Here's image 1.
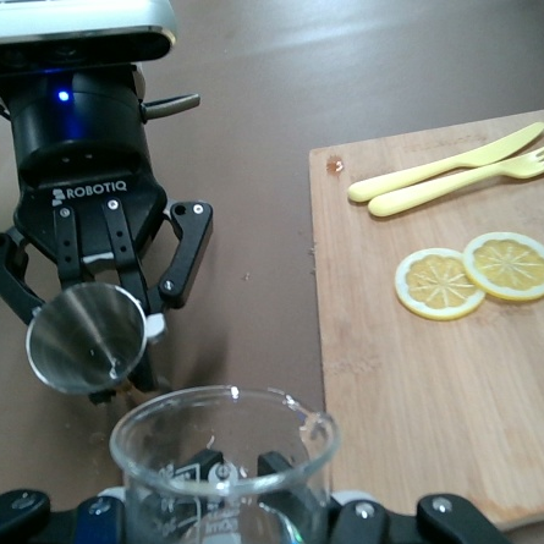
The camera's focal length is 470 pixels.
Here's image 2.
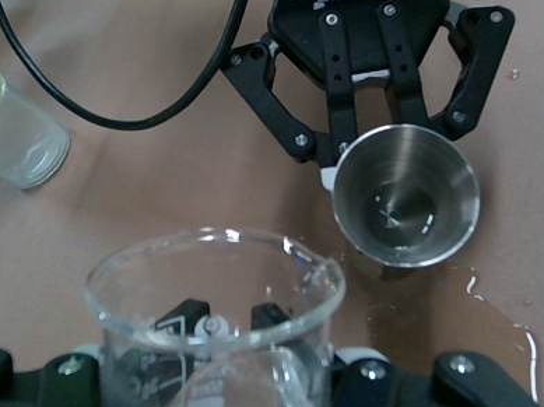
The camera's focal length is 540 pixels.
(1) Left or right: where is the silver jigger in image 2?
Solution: Right
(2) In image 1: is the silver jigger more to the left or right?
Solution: Left
